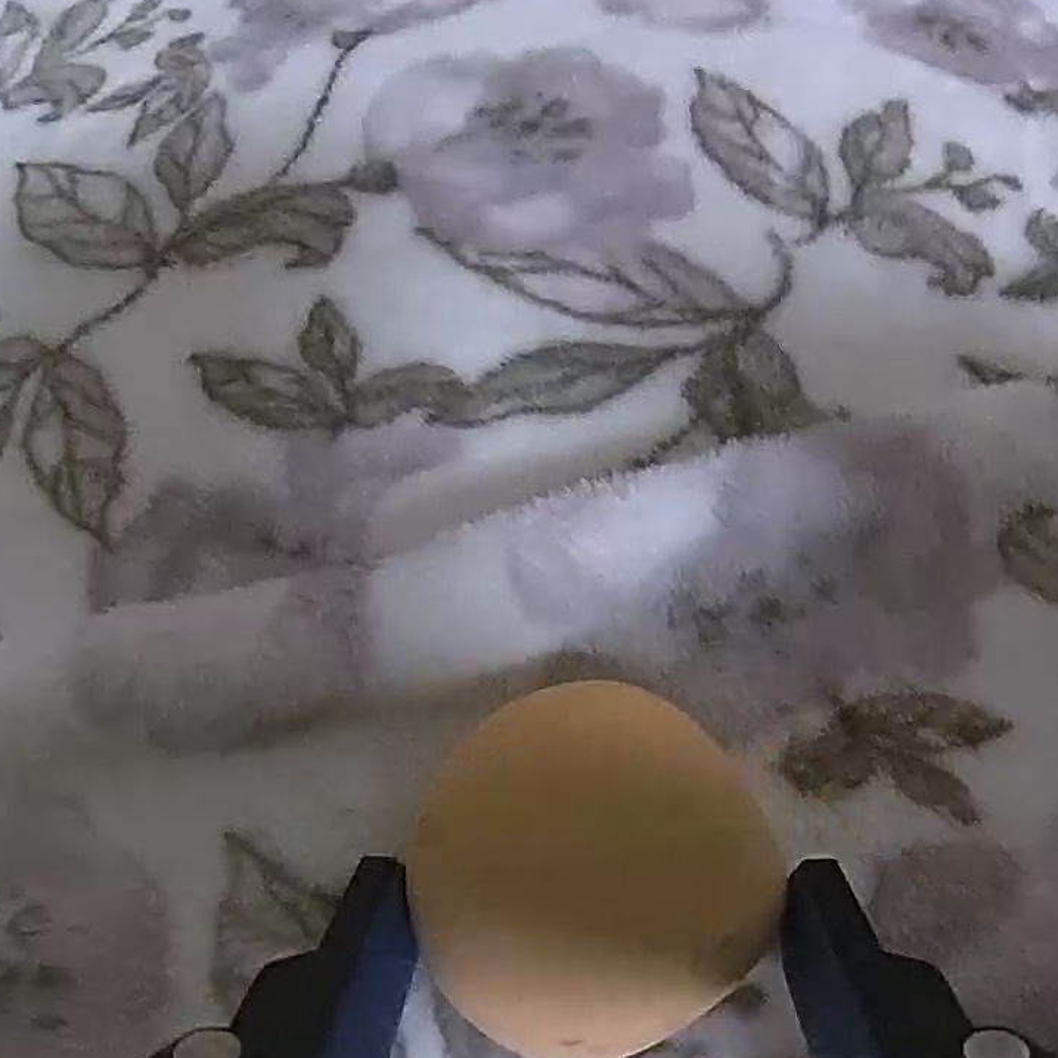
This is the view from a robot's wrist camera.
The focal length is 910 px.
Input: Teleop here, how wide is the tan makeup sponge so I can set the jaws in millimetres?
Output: 49 millimeters.
